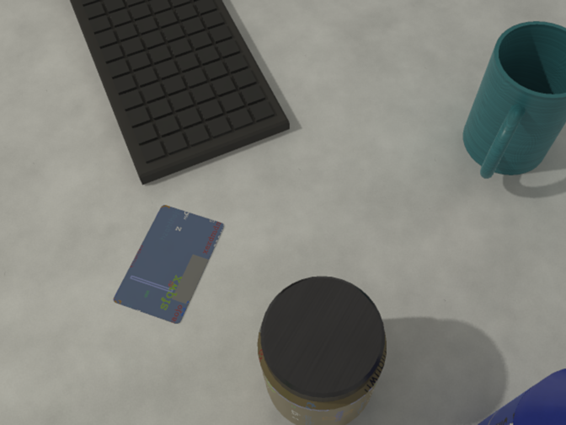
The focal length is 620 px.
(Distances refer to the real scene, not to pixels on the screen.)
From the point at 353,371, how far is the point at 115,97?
1.065ft

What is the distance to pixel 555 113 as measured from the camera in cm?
42.2

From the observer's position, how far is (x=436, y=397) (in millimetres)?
414

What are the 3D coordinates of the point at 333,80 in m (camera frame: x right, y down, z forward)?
(0.045, -0.117, 0.546)

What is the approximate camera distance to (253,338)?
0.438m

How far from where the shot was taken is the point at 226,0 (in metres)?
0.596

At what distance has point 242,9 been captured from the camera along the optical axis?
59.0cm

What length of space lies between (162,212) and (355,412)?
0.708 feet

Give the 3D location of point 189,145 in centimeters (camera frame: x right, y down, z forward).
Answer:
(-7.5, -5.4, 50.1)

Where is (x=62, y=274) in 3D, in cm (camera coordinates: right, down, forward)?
(-16.5, 4.6, 46.7)

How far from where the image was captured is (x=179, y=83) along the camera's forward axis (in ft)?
1.732

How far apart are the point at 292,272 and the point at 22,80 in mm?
306

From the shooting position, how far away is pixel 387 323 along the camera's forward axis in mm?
440

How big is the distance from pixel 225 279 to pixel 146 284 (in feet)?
0.192

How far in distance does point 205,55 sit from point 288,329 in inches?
11.61

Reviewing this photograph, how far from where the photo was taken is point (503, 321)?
17.19 inches

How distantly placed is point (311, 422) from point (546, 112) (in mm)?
261

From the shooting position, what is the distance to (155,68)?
54.1 centimetres
